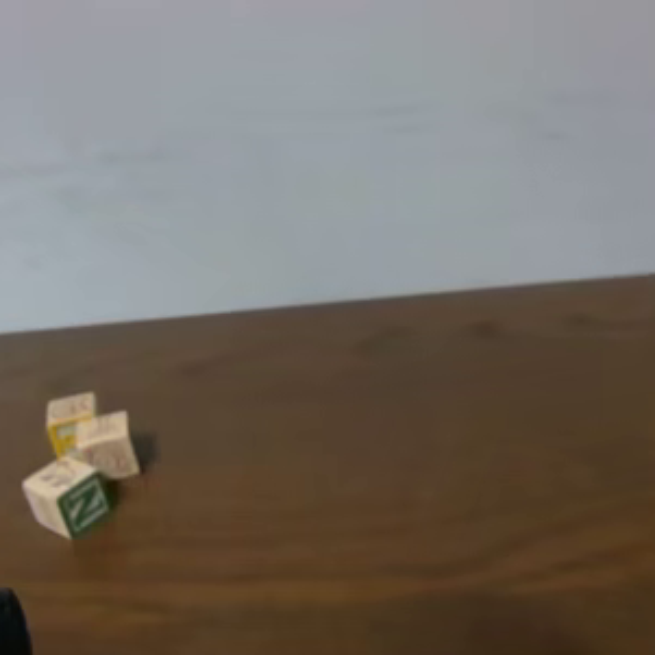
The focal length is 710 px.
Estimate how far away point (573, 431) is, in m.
0.425
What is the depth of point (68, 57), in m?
0.516
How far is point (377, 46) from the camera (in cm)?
51.7
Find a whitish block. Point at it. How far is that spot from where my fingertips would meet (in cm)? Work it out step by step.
Where the fingertips would meet: at (361, 648), depth ≈ 9.5 cm
Whitish block: at (68, 499), depth ≈ 37.1 cm
Ahead = object depth − fingertip depth = 37.1 − 9.5 = 27.6 cm
Right of the fingertips ≈ -15.5 cm
Down from the fingertips ≈ 2.4 cm
Straight-line distance = √(ahead² + right² + down²) = √(27.6² + (-15.5)² + 2.4²) = 31.7 cm
